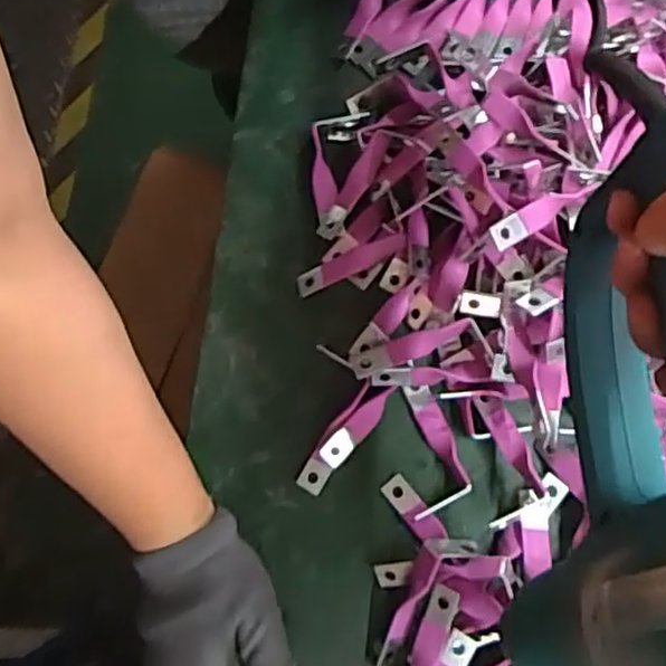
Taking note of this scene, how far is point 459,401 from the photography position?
18.53 inches

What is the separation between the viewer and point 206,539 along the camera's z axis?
0.413m

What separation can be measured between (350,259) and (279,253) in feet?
0.154

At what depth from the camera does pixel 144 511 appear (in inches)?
15.69

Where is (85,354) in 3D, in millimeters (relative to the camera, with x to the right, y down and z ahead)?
(-119, 10, 362)

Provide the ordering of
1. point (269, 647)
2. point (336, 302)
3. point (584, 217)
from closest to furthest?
point (584, 217), point (269, 647), point (336, 302)

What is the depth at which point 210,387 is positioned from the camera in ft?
1.569

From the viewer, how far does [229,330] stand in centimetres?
48.1

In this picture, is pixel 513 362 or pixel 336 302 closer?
pixel 513 362

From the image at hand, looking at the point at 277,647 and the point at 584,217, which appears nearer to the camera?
the point at 584,217

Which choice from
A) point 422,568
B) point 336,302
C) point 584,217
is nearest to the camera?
point 584,217

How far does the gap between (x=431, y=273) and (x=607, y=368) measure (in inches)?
7.05

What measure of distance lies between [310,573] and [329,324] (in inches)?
5.92

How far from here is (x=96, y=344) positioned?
0.367 metres

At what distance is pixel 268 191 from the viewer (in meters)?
0.493

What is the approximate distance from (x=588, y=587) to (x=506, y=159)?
0.276m

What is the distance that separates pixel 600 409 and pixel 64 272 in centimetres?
25.0

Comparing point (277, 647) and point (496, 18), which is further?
point (496, 18)

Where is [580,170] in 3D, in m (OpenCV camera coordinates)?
(0.149, -0.098, 0.437)

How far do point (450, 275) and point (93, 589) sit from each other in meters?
0.852

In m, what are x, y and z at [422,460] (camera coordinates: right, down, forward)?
(0.056, 0.078, 0.470)

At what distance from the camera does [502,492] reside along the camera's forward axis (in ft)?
1.527

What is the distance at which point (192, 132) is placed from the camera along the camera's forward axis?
3.523ft
